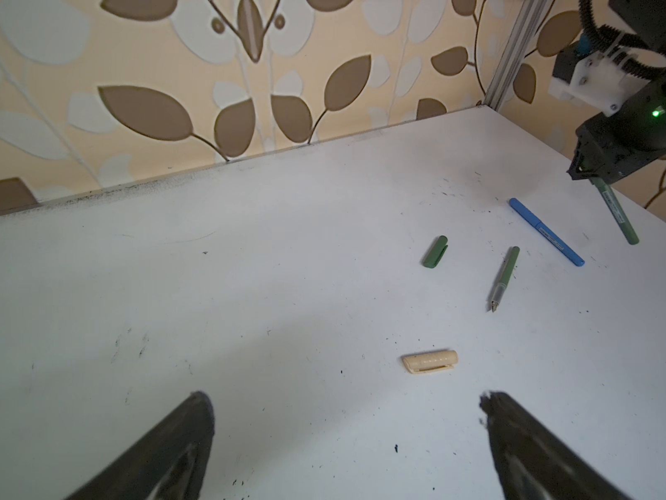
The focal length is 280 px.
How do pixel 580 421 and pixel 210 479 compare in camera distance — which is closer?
pixel 210 479

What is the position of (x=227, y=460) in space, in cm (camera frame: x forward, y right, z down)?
(24.8, -9.0, 17.0)

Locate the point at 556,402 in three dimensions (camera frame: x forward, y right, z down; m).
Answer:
(0.274, 0.233, 0.148)

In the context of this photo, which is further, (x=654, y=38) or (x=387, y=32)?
(x=387, y=32)

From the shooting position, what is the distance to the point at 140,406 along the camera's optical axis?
10.75 inches

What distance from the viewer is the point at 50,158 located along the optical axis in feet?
1.39

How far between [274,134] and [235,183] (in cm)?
13.3

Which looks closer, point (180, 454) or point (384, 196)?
point (180, 454)

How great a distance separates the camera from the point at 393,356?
30.1 cm

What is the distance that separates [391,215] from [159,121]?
0.38 m

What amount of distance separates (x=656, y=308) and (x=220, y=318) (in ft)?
1.83

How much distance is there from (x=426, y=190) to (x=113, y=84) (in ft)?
1.56

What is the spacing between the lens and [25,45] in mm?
343

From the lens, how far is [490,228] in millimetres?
422

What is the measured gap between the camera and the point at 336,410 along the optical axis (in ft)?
0.89

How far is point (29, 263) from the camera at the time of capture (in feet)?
1.21

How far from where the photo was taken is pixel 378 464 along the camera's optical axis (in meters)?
0.24
